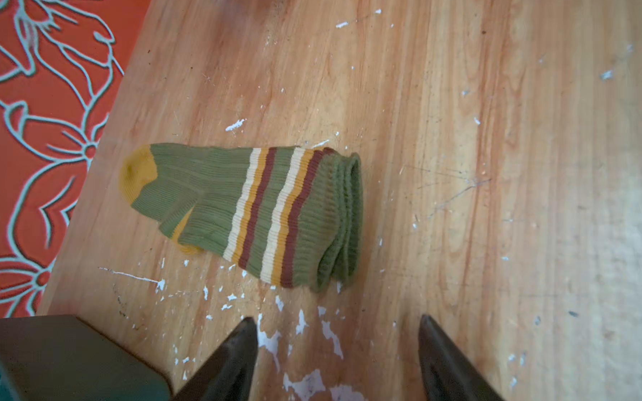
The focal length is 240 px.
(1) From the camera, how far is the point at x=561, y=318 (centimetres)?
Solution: 9.8 cm.
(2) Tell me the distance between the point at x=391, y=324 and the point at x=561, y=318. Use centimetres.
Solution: 7.4 cm.
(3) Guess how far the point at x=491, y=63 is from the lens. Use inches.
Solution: 5.2 in.
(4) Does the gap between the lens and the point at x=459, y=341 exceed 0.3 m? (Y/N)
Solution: N.
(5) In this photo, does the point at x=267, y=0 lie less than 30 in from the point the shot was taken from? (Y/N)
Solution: Y.
